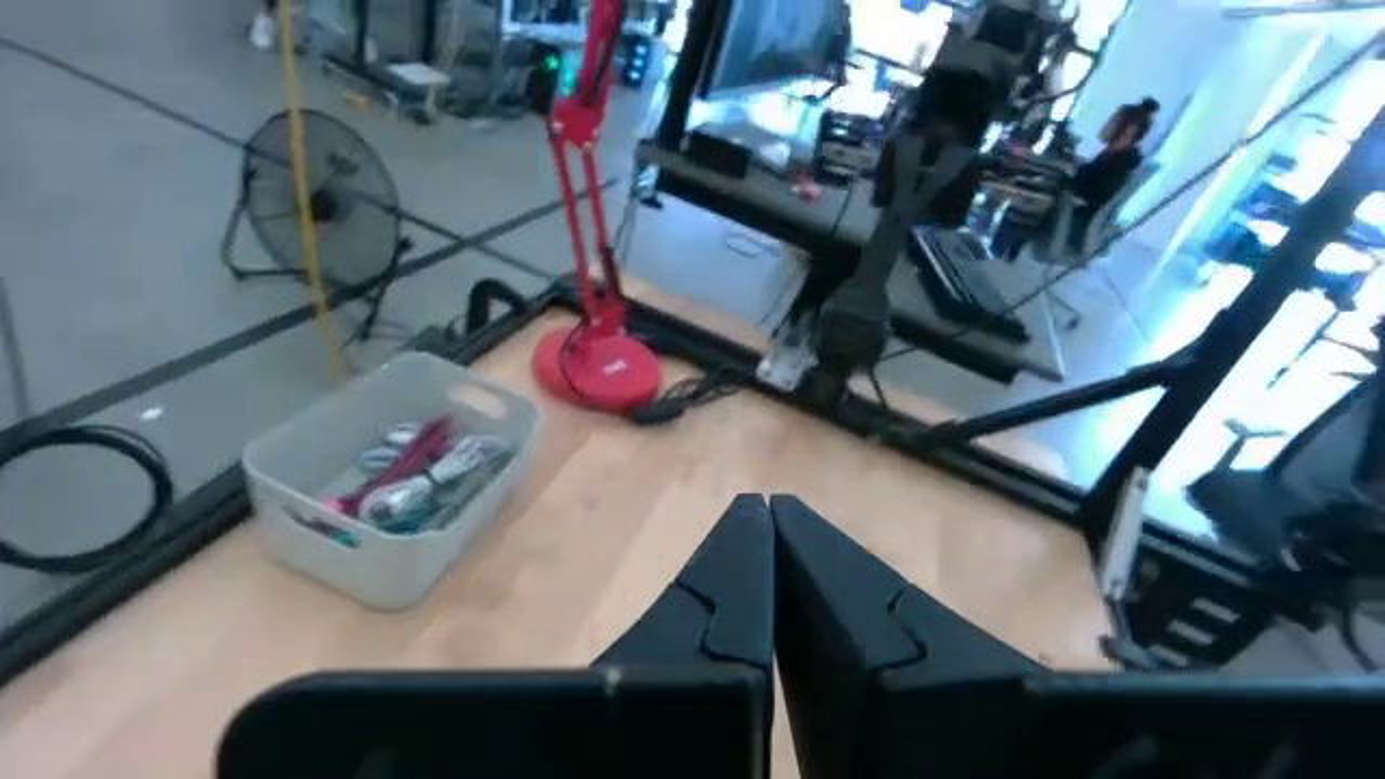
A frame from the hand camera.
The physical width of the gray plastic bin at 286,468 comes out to 20.6cm.
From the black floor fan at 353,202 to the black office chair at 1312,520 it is 239.6cm.
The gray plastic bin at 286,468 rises 8.1cm from the table.
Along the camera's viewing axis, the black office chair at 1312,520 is 82.2cm out.
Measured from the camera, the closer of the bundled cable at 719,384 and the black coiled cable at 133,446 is the bundled cable.
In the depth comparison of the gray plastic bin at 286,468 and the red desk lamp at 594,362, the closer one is the gray plastic bin.
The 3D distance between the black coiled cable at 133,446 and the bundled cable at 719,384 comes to 120.0cm.
